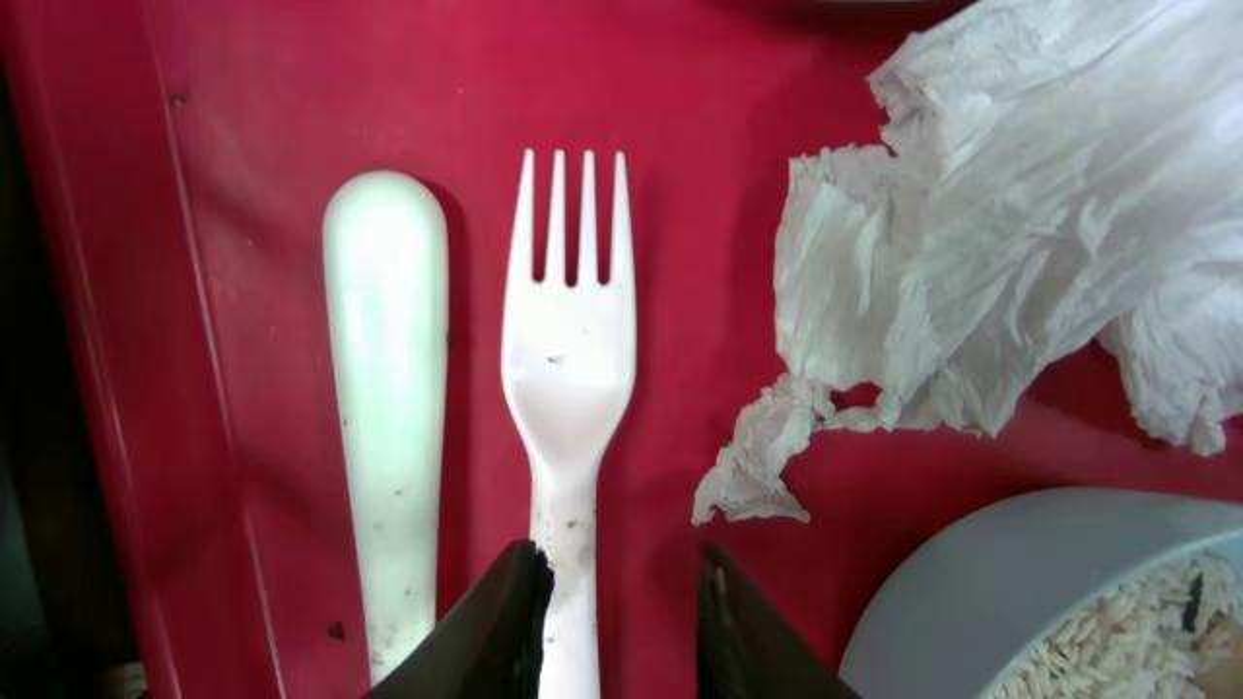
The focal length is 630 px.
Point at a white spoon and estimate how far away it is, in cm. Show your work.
Position in the image: (385, 249)
Opposite edges: (343, 429), (442, 425)
Size in the image = sqrt((442 - 343)**2 + (429 - 425)**2) = 99 px
Physical size ~ 1.7 cm
Depth = focal length * physical size / size in the image = 630 * 1.7 / 99 = 10.8 cm
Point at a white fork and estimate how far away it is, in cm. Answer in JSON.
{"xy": [568, 332], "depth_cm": 12.0}
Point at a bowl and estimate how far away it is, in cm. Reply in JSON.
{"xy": [1024, 562], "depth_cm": 9.9}
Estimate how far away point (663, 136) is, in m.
0.12
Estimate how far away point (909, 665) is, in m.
0.10
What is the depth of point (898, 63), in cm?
10.5
